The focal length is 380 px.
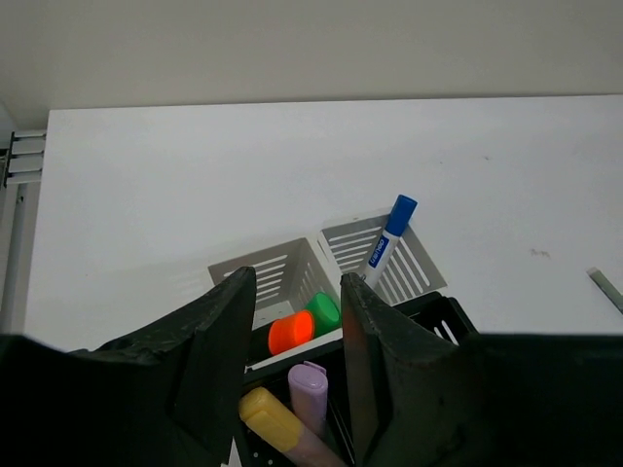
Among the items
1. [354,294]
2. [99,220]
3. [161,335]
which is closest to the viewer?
[161,335]

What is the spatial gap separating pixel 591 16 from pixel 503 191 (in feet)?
1.092

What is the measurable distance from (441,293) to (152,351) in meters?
0.242

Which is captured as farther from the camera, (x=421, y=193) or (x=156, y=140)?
(x=421, y=193)

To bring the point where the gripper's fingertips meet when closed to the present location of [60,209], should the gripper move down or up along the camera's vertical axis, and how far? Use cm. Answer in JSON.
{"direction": "up", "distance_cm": 4.4}

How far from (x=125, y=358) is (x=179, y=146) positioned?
0.445 m

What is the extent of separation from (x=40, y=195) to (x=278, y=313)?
0.276 metres

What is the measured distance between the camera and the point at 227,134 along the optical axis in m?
0.494

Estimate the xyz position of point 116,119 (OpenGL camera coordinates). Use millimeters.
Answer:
(-244, 147, -474)

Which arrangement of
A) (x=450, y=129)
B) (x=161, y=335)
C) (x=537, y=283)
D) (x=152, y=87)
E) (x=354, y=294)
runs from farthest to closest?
(x=450, y=129)
(x=152, y=87)
(x=537, y=283)
(x=354, y=294)
(x=161, y=335)

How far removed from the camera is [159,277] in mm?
360

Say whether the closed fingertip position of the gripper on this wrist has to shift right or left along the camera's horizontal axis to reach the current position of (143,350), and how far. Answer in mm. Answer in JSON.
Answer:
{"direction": "left", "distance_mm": 25}

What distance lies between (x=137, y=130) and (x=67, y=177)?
0.102m

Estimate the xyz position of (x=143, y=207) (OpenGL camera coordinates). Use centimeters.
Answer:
(-17.8, 3.1, -40.4)

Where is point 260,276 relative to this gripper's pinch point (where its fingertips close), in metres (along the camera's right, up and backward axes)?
(-0.034, -0.015, -0.153)

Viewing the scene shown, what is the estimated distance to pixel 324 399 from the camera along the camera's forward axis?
22.5 cm

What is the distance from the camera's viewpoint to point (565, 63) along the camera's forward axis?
65.8cm

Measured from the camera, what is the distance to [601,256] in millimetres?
485

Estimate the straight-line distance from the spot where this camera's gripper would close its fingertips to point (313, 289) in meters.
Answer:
0.150

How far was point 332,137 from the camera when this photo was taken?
0.528m

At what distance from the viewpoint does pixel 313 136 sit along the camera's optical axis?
523mm

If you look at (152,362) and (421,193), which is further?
(421,193)

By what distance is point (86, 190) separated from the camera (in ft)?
1.323

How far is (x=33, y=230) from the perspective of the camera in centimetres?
38.1

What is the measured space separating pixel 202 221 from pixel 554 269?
41.5 cm

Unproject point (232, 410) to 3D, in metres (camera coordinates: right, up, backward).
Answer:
(-0.024, -0.052, -0.114)

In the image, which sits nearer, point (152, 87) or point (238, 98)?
point (152, 87)
